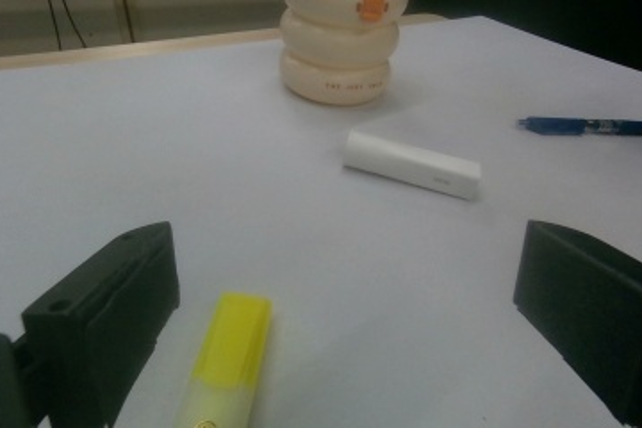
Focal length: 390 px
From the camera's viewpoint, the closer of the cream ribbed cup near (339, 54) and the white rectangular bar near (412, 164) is the white rectangular bar.
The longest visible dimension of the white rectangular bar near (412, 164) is 8.8 cm.
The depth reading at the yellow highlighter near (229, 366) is 14.3 cm.
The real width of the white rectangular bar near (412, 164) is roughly 2.3 cm.
